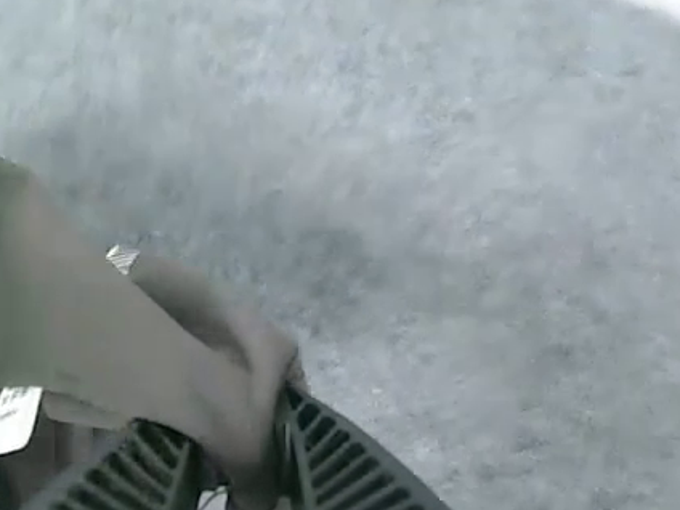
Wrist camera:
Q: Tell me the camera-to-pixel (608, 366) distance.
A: Roughly 13.5 inches.
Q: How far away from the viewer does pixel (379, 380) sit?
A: About 12.9 inches from the camera.
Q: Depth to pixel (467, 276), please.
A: Depth: 13.6 inches.
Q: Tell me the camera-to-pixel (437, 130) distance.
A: Pixel (437, 130) sits about 14.4 inches away.
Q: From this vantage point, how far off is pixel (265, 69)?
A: 14.3 inches from the camera.
